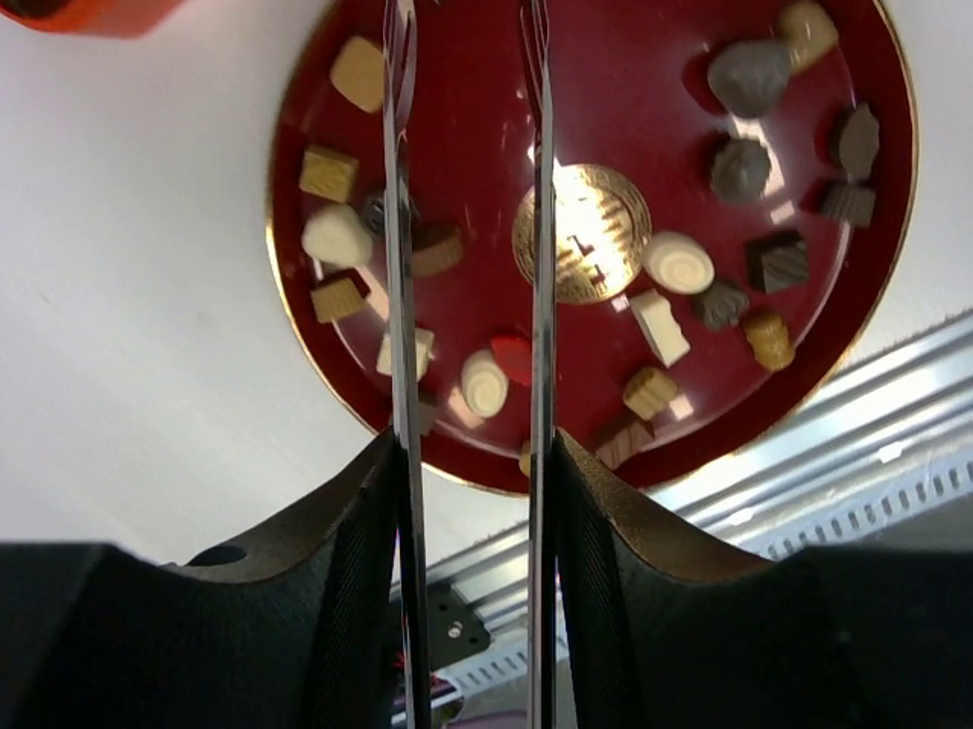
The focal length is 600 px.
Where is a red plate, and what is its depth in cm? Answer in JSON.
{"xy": [640, 114], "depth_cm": 27.5}
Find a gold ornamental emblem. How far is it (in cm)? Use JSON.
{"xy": [602, 211], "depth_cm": 29.6}
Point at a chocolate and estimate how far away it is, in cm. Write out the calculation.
Position in the image: (779, 266)
Edge pixels: (771, 237), (784, 288)
Span in pixels = √((784 − 771)² + (288 − 237)²) = 53 px
Physical span ≈ 2.7 cm
Distance from the camera = focal length × physical span ÷ span in pixels = 600 × 2.7 ÷ 53 = 30.6 cm
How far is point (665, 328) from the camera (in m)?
0.304
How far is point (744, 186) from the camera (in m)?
0.269
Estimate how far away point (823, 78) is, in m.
0.267
